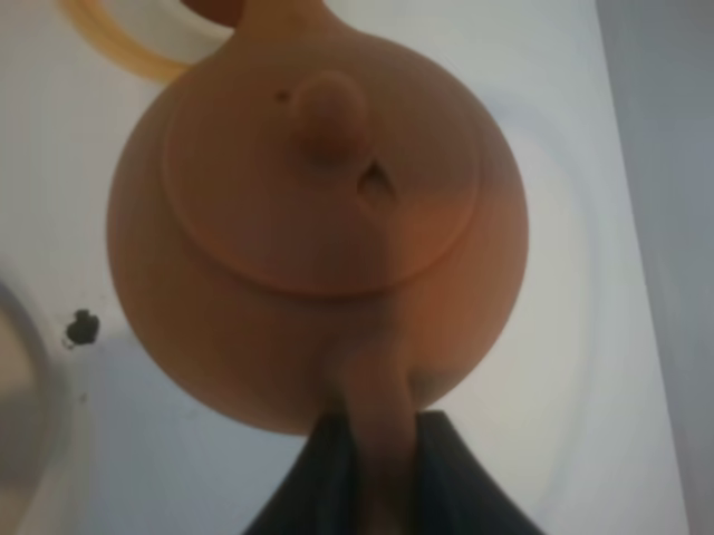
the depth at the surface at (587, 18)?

0.317m

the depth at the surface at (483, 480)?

0.083m

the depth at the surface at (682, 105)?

0.348m

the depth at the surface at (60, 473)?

0.192m

